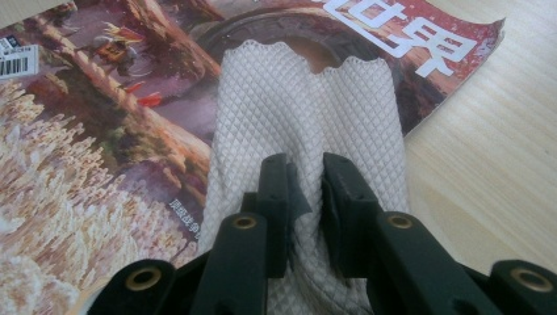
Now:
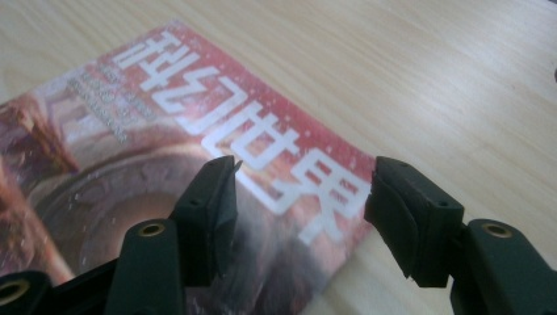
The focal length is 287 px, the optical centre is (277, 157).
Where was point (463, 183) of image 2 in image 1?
[543, 55]
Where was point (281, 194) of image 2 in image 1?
[397, 45]
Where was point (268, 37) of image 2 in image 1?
out of view
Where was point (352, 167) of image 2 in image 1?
[454, 30]
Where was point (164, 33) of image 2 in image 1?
out of view
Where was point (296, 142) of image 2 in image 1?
[403, 11]
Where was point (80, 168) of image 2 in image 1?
[226, 18]
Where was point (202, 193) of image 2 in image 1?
on the gripper
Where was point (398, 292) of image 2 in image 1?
[495, 120]
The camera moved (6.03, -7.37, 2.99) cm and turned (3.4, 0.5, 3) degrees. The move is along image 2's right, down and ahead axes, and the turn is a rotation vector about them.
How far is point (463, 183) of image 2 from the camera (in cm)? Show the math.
In image 1: (543, 55)
Lens distortion: small
With the camera's turn undone = (543, 55) rotated by (-3.4, -0.5, -3) degrees = (528, 61)
Shift in y = 61 - 183 = -122 px
Pixels from centre = 61 - 157 = -96 px
Depth = (focal length × move down - pixels from centre × move ahead) / shift = (287 × (-7.37) - (-96) × 2.99) / (-122) = (-2115.19 - (-287.04)) / (-122) = -1828.15 / (-122) = 15.0 cm
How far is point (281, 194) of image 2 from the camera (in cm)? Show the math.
In image 1: (397, 45)
Lens distortion: small
With the camera's turn undone = (397, 45) rotated by (-3.4, -0.5, -3) degrees = (386, 59)
Shift in y = 59 - 194 = -135 px
Pixels from centre = 59 - 157 = -98 px
Depth = (focal length × move down - pixels from centre × move ahead) / shift = (287 × (-7.37) - (-98) × 2.99) / (-135) = (-2115.19 - (-293.02)) / (-135) = -1822.17 / (-135) = 13.5 cm
